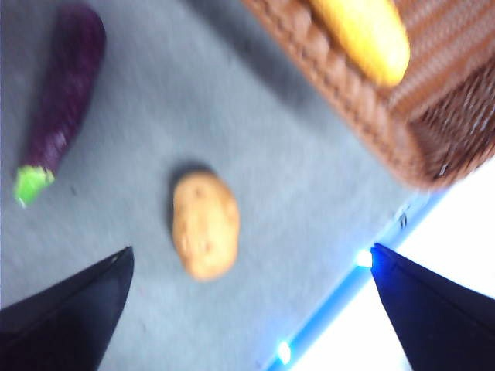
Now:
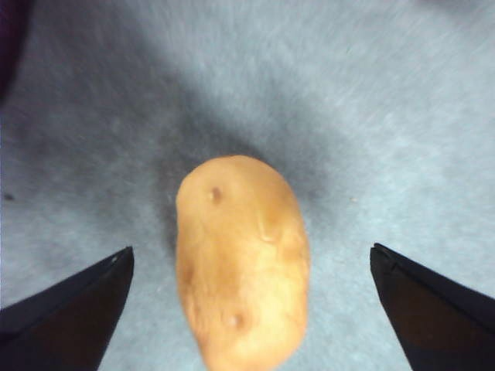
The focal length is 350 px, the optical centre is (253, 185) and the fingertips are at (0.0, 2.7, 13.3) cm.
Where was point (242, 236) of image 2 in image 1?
[210, 210]
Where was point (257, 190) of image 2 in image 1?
[217, 191]
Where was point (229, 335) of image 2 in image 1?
[202, 253]
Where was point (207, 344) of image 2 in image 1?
[191, 258]
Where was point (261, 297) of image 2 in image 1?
[217, 236]
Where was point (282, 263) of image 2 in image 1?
[227, 222]
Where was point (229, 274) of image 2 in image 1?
[203, 226]
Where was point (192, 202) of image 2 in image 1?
[186, 196]
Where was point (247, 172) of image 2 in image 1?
[212, 183]
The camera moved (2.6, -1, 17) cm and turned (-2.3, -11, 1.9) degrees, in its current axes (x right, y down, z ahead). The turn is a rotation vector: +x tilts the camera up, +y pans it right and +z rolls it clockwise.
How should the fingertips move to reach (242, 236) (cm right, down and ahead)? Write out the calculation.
Match in image 1: (210, 210)
Lens distortion: small
Without the rotation = (210, 210) rotated by (2.3, 11, -1.9) degrees = (278, 196)
Disparity in y = 196 - 236 = -40 px
Pixels from centre = 196 - 185 = 11 px
Depth = (focal length × move down - pixels from centre × move ahead) / disparity = (350 × (-1) - 11 × 17) / (-40) = (-350 - 187) / (-40) = -537 / (-40) = 13.4 cm
Right of the camera = (x - centre x) × depth / focal length = (242 - 253) × 13.4 / 350 = -0.4 cm
Down from the camera = (y - centre y) × depth / focal length = (236 - 185) × 13.4 / 350 = 2.0 cm
Offset = (right, down, depth) - fingertips = (-0.4, 2.0, 13.4) - (0.0, 2.7, 13.3) = (-0.4, -0.7, 0.1) cm
Between the fingers? yes
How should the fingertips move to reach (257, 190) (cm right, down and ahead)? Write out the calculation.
Match in image 1: (217, 191)
Lens distortion: small
Without the rotation = (217, 191) rotated by (2.3, 11, -1.9) degrees = (284, 177)
Disparity in x = 284 - 257 = 27 px
Pixels from centre = 284 - 253 = 31 px
Depth = (focal length × move right - pixels from centre × move ahead) / disparity = (350 × 2.6 - 31 × 17) / 27 = (910 - 527) / 27 = 383 / 27 = 14.2 cm
Right of the camera = (x - centre x) × depth / focal length = (257 - 253) × 14.2 / 350 = 0.2 cm
Down from the camera = (y - centre y) × depth / focal length = (190 - 185) × 14.2 / 350 = 0.2 cm
Offset = (right, down, depth) - fingertips = (0.2, 0.2, 14.2) - (0.0, 2.7, 13.3) = (0.2, -2.5, 0.9) cm
Between the fingers? no
